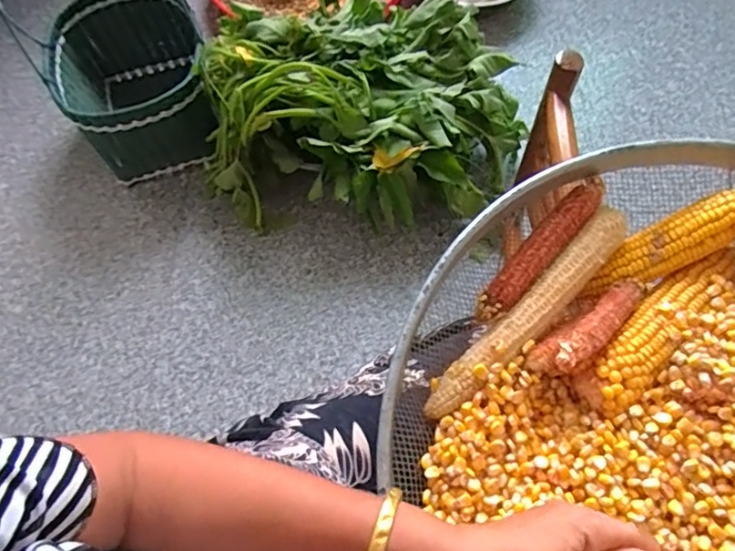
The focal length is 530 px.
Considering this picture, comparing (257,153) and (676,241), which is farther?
(257,153)

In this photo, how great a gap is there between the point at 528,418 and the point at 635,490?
0.300ft

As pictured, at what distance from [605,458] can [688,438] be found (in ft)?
0.214

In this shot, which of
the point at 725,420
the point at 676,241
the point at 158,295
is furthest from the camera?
the point at 158,295

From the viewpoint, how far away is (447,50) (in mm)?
892

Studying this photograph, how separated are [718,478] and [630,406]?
0.080 meters

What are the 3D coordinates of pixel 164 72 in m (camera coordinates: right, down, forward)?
(-0.404, -0.407, 1.099)

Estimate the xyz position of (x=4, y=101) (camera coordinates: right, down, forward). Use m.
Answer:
(-0.702, -0.337, 1.086)

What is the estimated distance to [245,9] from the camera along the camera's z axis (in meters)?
0.878

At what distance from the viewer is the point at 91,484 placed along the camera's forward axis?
281 mm

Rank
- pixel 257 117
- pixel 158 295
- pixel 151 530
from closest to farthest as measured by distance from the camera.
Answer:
pixel 151 530, pixel 257 117, pixel 158 295

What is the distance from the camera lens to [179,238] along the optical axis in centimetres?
95.7

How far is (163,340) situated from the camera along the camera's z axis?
2.875 ft

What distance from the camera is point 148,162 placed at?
0.967m

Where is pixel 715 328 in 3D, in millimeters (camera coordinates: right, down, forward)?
(282, 43, 404)

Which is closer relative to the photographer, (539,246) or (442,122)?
(539,246)

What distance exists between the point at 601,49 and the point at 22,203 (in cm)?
116.9

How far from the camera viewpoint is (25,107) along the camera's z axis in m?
1.073

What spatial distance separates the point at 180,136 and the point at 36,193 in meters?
0.311

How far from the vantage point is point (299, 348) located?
0.856m

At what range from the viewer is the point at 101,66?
104.4 cm

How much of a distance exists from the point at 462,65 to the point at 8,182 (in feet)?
2.790

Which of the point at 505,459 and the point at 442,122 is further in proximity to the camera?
the point at 442,122
